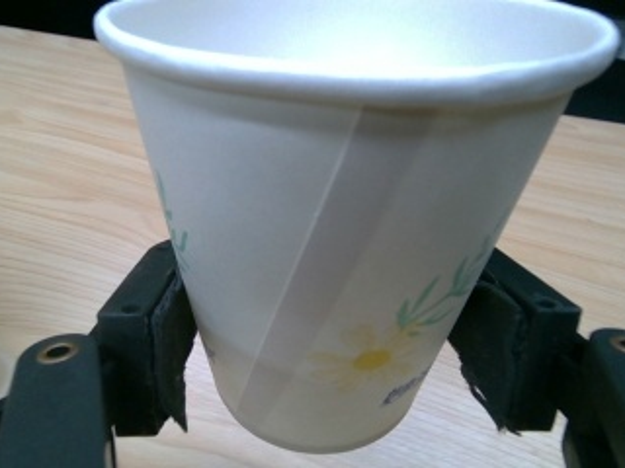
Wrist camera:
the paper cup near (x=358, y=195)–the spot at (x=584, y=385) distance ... 48 mm.
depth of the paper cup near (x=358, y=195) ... 46 mm.
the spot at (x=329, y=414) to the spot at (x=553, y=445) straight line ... 142 mm.
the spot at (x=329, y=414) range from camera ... 75 mm.
